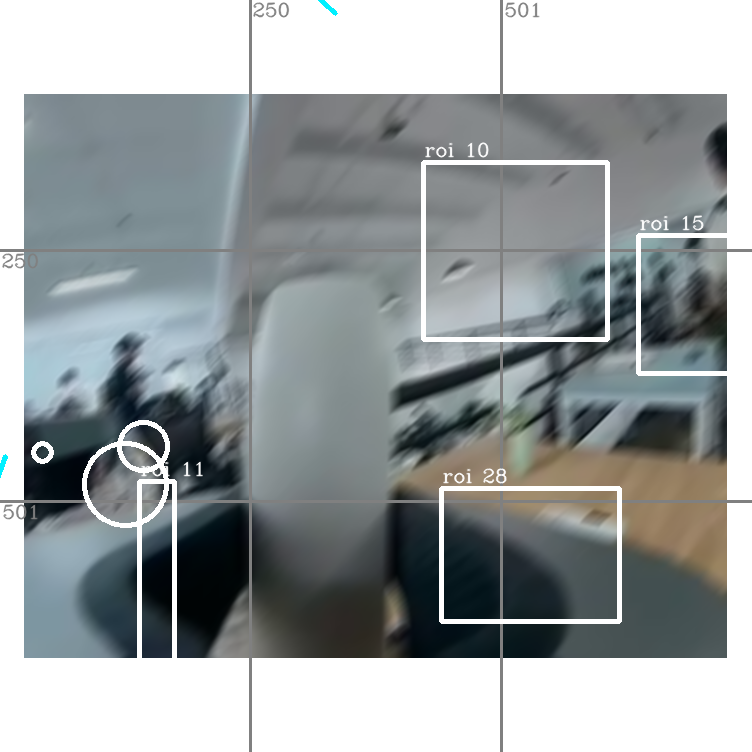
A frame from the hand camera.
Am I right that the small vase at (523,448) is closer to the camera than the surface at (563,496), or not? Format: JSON {"result": false}
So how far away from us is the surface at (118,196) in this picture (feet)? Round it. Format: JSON {"result_ft": 8}
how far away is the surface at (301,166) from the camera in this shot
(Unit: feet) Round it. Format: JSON {"result_ft": 11}
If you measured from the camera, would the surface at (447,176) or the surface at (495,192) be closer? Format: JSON {"result": "surface at (447,176)"}
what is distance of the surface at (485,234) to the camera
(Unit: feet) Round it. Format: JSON {"result_ft": 21}
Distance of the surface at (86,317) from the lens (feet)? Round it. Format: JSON {"result_ft": 12}
